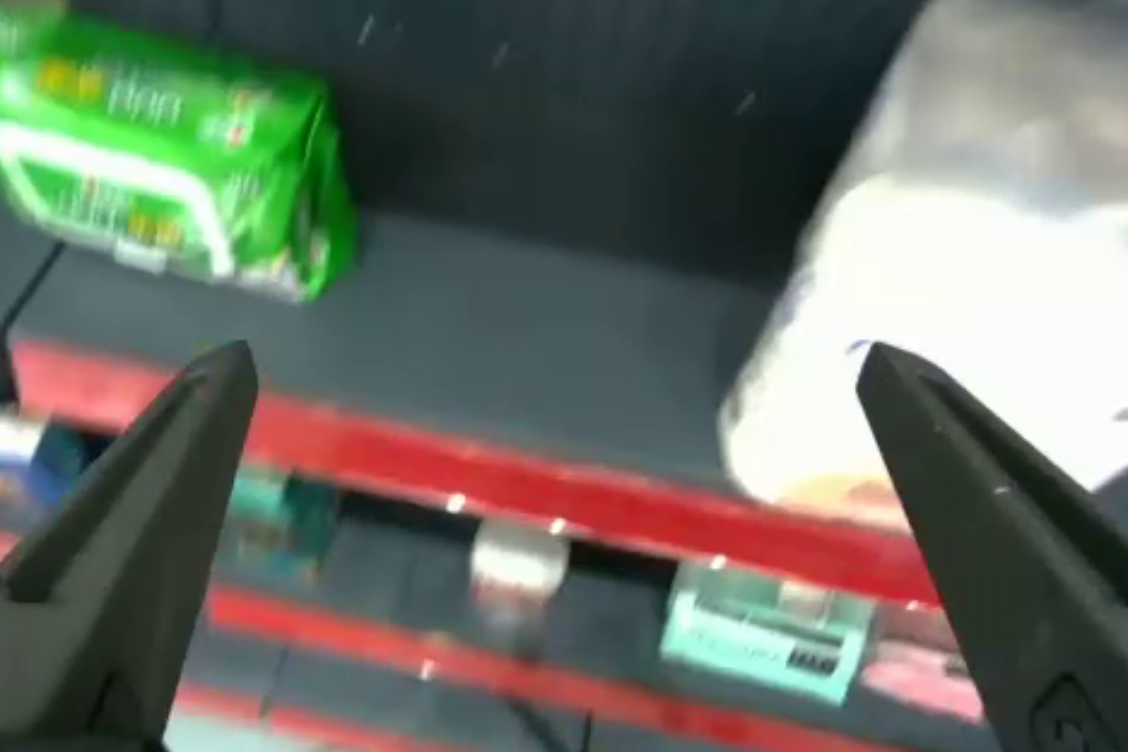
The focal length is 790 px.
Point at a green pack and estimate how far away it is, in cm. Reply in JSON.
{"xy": [153, 145], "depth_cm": 35.0}
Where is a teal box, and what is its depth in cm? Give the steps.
Pixel: (758, 627)
Opposite edges: (671, 606), (860, 654)
Apparent size = √((860 - 671)² + (654 - 606)²) = 195 px
Physical size ≈ 17.4 cm
Distance = focal length · physical size / apparent size = 790 · 17.4 / 195 = 70.5 cm
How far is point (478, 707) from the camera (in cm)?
101.4
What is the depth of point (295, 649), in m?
1.02
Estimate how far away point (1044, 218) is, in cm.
23.2
